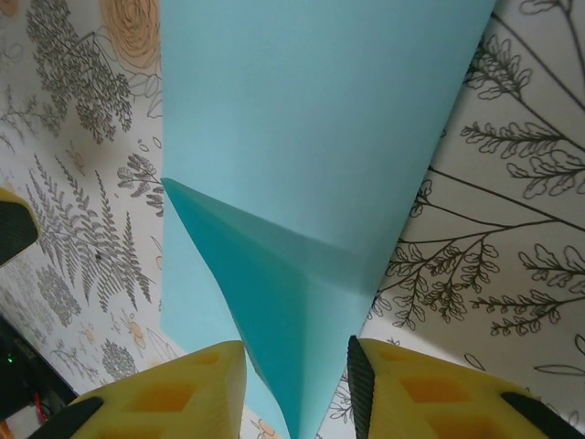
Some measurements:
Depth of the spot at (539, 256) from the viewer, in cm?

The depth is 7.5 centimeters.

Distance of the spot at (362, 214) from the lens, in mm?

Around 96 millimeters.

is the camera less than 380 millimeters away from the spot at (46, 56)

yes

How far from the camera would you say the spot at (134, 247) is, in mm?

I'd say 177 millimeters.

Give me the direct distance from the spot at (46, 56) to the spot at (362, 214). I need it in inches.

Around 6.9 inches.

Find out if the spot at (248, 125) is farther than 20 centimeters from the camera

no

